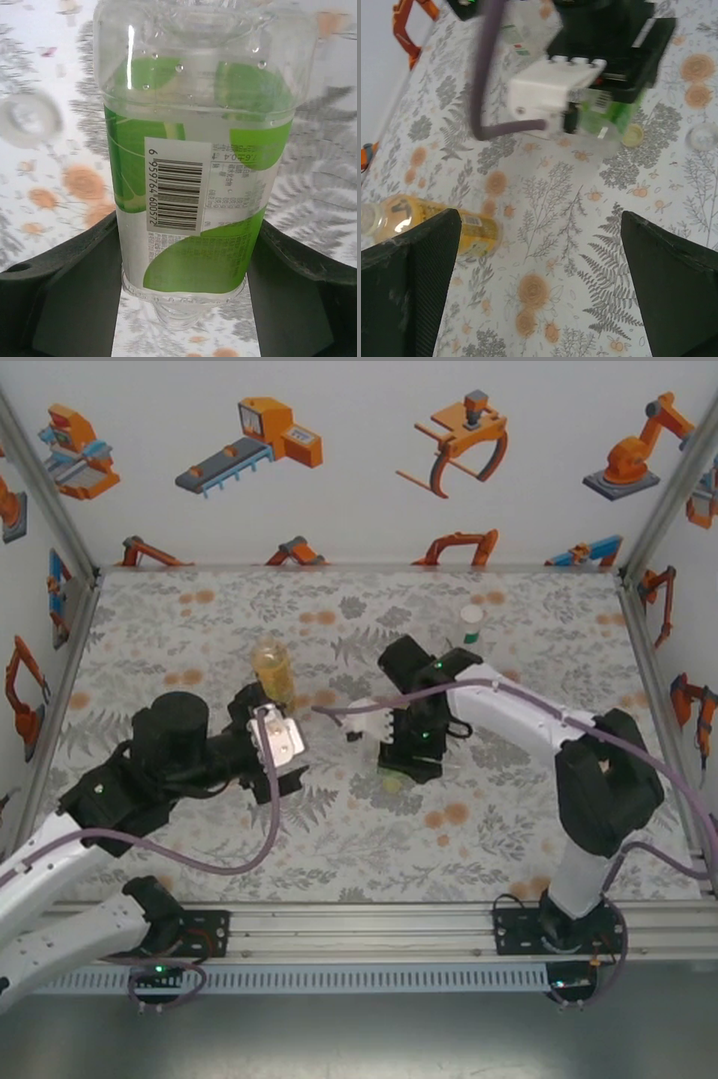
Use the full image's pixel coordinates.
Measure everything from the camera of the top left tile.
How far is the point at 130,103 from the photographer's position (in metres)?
0.07

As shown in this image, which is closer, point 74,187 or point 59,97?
point 59,97

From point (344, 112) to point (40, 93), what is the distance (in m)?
0.19

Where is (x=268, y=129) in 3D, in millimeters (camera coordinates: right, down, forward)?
(22, -12, 70)

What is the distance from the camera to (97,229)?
11.2cm

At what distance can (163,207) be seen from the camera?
8.7 centimetres

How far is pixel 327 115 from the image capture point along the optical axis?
177 mm

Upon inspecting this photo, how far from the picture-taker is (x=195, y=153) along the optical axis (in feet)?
0.24

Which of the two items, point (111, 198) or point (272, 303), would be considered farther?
point (111, 198)

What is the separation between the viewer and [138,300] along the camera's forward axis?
0.984 ft

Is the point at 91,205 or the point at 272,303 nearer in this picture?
the point at 272,303

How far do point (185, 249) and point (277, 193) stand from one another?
0.14 m

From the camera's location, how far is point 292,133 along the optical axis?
18.6cm

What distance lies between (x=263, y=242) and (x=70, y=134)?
0.489ft

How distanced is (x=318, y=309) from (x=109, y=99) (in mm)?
67

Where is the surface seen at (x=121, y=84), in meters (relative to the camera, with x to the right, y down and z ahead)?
(-0.014, -0.023, 0.070)

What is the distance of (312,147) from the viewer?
0.19 meters
